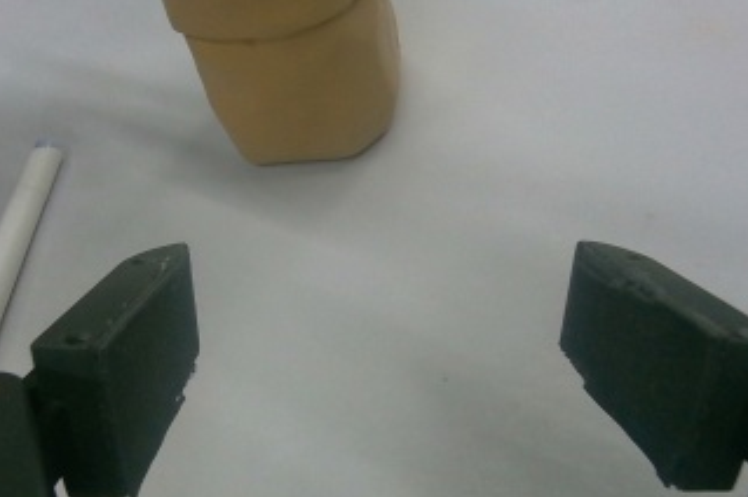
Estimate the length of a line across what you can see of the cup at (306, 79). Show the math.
Actual span ≈ 6.6 cm
Edges: (202, 79), (397, 79)
Span in the image = 397 - 202 = 195 px
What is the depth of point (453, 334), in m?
0.150
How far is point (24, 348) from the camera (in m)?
0.178
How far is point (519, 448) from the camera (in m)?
0.130
